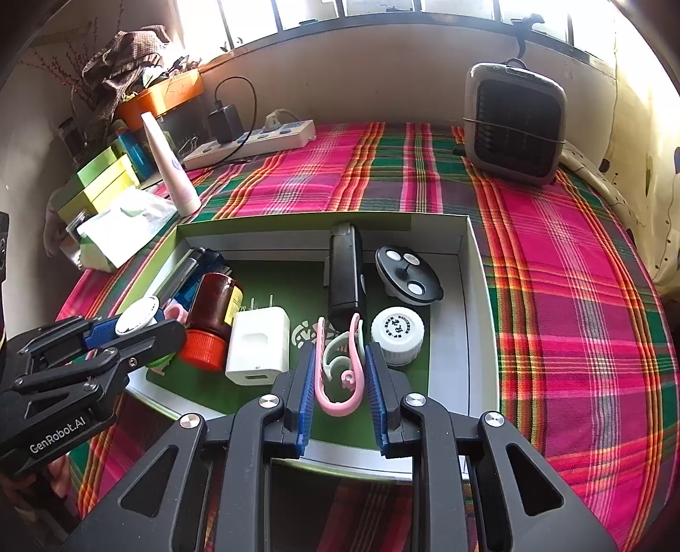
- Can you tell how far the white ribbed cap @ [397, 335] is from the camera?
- Approx. 124 millimeters.
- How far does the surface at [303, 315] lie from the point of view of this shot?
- Approx. 163 millimeters.
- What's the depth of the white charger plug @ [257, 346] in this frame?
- Approx. 130 millimeters.
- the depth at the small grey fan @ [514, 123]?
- Approx. 185 millimeters.
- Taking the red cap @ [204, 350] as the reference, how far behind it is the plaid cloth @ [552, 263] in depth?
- Approx. 28 millimeters.
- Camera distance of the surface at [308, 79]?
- Approx. 403 millimeters.
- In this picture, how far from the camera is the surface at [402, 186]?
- Approx. 245 millimeters.
